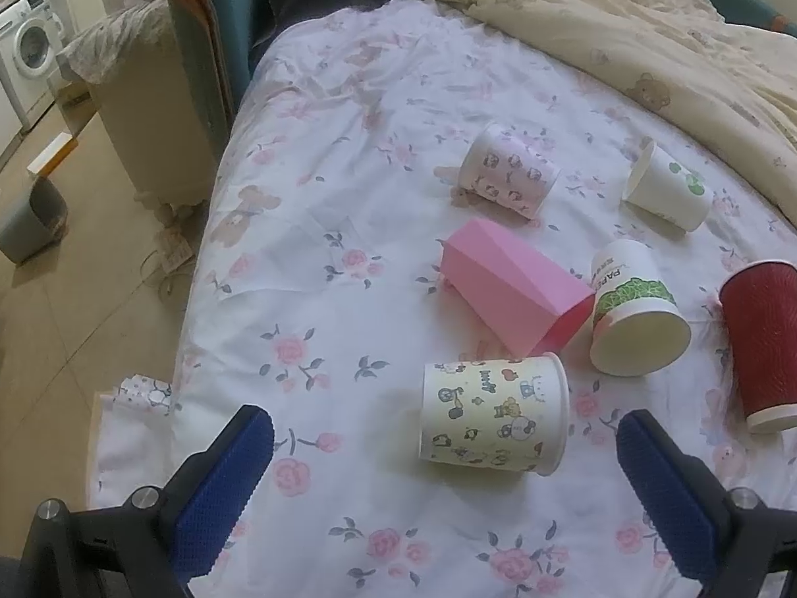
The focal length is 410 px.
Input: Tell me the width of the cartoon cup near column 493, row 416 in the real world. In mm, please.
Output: 72 mm.
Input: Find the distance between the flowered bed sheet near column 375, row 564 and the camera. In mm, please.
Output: 178 mm.
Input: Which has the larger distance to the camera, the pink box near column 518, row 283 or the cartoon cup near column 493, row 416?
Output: The pink box.
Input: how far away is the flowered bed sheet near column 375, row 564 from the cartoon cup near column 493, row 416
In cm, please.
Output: 10 cm.
